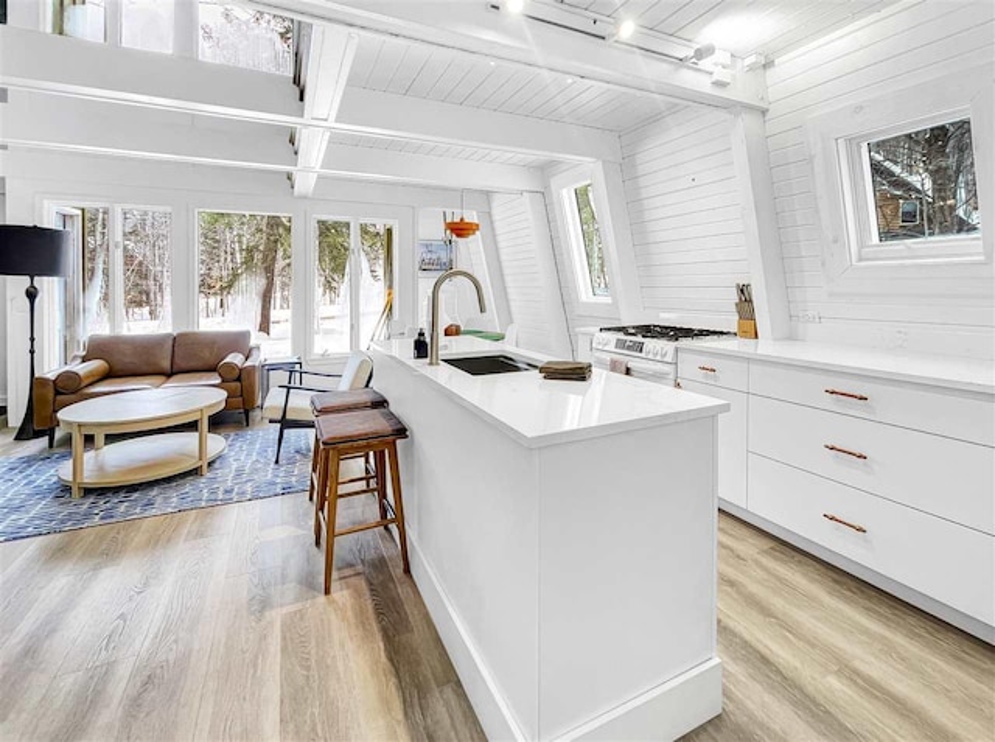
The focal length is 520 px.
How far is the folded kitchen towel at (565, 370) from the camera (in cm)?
188.0
